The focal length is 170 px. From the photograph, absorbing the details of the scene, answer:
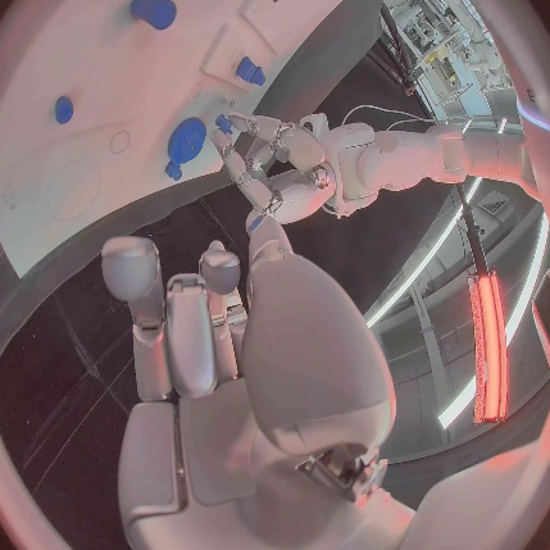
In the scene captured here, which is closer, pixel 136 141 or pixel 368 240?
pixel 136 141

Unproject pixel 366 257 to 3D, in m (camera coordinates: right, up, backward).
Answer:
(0.569, 0.088, -0.993)

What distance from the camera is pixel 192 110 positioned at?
0.564 ft

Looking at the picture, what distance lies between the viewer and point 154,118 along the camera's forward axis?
133mm

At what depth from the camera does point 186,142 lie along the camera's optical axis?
7.43 inches

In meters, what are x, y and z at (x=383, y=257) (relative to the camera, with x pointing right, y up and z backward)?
(0.698, 0.090, -0.979)

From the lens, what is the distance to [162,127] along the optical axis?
15.2cm

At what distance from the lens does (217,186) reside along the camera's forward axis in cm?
43.3

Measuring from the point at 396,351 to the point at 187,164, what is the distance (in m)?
2.96

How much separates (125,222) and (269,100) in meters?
0.34

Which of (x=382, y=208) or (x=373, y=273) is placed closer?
(x=382, y=208)

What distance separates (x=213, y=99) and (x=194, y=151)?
6.8cm

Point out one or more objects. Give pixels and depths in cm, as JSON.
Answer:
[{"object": "blue disc", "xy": [186, 136], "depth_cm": 18.3}]

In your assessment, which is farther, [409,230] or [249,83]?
[409,230]

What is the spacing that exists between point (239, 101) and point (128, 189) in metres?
0.20

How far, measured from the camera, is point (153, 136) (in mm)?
150

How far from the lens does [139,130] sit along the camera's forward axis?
0.13 meters

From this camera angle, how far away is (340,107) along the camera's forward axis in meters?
0.53
